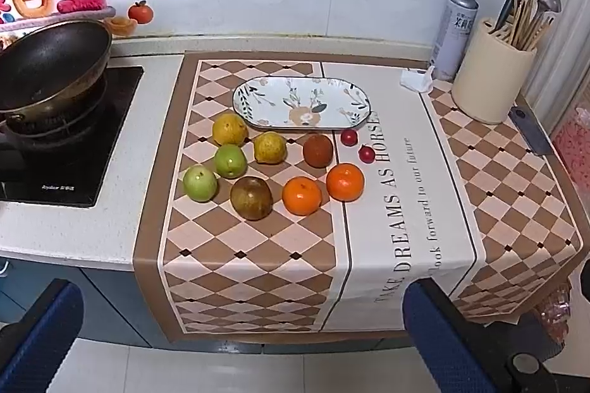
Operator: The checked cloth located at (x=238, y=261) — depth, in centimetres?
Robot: 56.9 cm
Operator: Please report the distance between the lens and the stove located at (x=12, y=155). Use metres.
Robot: 0.715 m
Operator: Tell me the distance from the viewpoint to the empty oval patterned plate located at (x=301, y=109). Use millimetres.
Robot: 779 mm
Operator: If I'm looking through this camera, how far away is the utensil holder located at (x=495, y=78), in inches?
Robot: 26.5 in
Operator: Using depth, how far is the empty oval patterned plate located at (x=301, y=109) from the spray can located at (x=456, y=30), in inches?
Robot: 16.5 in
